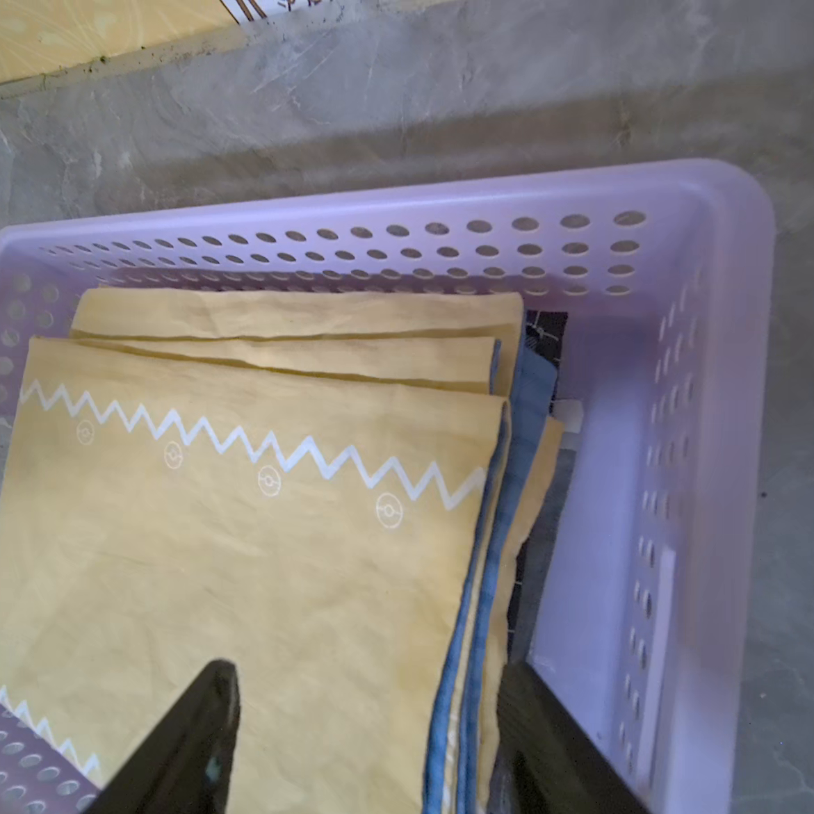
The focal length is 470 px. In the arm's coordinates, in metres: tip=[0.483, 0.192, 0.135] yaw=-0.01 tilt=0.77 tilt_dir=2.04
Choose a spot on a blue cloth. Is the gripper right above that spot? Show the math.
Blue cloth: at (489, 578)
Going straight down, the gripper lands at: (429, 630)
Error right in the picture ≈ 0.019 m
Error up in the picture ≈ 0.015 m
Picture right, in the arm's axes = (cos(yaw), sin(yaw)) = (cos(-0.01), sin(-0.01)) = (1.000, -0.010)
Picture up, in the arm's axes = (-sin(yaw), cos(yaw)) = (0.010, 1.000)
Move = error right × picture right + error up × picture up = 0.019 × (1.000, -0.010) + 0.015 × (0.010, 1.000) = (0.019, 0.015) m
Target = tip + move = (0.483, 0.192) + (0.019, 0.015) = (0.502, 0.207) m
Length of the move = √(0.019² + 0.015²) = 0.024 m
Lined up (within 0.02 m)? 0.024 ≥ 0.02, so no
